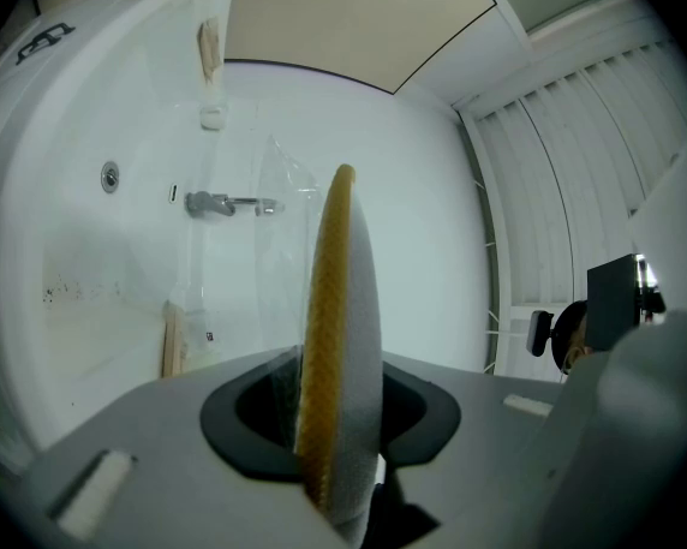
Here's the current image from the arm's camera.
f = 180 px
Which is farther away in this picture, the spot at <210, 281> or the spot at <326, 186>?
spot at <326, 186>
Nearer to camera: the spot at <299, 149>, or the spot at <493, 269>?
spot at <299, 149>
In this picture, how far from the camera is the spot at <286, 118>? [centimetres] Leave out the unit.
54.1
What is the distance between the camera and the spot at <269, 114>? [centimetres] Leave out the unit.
50.6
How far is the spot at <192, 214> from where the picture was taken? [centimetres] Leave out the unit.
38.4
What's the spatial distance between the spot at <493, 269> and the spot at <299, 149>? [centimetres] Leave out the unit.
170.2
